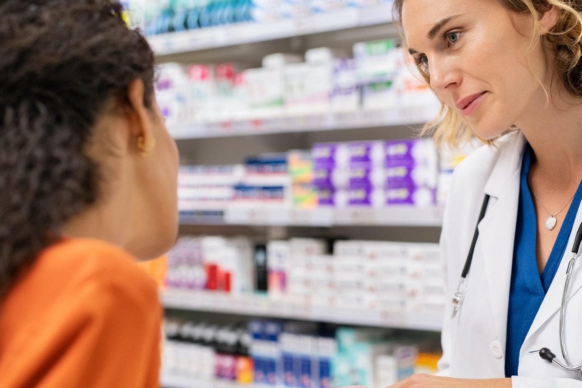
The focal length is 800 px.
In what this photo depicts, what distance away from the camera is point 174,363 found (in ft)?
13.6

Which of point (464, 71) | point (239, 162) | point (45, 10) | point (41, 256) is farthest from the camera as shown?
point (239, 162)

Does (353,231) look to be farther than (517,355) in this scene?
Yes

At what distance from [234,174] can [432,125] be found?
1969mm

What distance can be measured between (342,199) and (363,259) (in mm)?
272

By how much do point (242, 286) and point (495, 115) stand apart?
2431 millimetres

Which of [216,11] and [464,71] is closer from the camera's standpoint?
[464,71]

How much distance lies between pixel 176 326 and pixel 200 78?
1.33 m

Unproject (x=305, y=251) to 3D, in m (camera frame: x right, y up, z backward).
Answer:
(0.07, -0.26, -3.64)

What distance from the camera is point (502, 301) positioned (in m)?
1.69

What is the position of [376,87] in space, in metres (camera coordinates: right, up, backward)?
(0.36, 0.44, -3.31)

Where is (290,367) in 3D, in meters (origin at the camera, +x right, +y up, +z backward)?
(0.00, -0.79, -3.62)

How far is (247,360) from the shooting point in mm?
3825

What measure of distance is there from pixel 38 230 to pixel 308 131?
3.42m

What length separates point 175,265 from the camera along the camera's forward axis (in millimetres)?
4197

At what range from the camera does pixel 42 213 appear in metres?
0.83

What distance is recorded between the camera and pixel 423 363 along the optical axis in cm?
321

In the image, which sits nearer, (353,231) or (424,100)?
(424,100)

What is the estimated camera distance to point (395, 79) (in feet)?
10.6

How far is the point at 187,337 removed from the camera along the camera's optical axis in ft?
13.6

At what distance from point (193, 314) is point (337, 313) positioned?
1.64 meters

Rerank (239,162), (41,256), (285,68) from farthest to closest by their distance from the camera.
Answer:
1. (239,162)
2. (285,68)
3. (41,256)

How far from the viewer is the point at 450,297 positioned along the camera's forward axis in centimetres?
191
